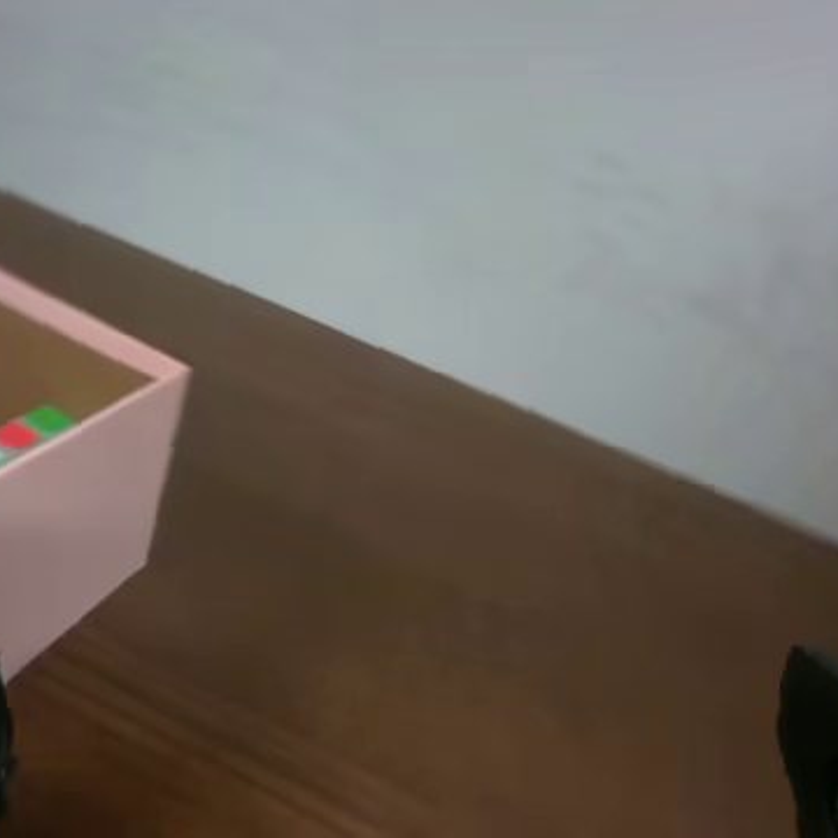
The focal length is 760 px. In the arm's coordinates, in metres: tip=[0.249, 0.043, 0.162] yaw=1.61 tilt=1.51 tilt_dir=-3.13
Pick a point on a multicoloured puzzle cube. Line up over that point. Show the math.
Multicoloured puzzle cube: at (3, 438)
Spot straight below the gripper: below the picture
Gap right in the picture ≈ -0.115 m
Gap up in the picture ≈ 0.191 m
Picture right, in the arm's axes = (cos(yaw), sin(yaw)) = (cos(1.61), sin(1.61)) = (-0.039, 0.999)
Picture up, in the arm's axes = (-sin(yaw), cos(yaw)) = (-0.999, -0.039)
Move = gap right × picture right + gap up × picture up = -0.115 × (-0.039, 0.999) + 0.191 × (-0.999, -0.039) = (-0.186, -0.122) m
Target = tip + move = (0.249, 0.043) + (-0.186, -0.122) = (0.063, -0.079) m
Distance to move = √((-0.186)² + (-0.122)²) = 0.222 m
Lined up before moving (within 0.02 m)? 0.222 ≥ 0.02, so no
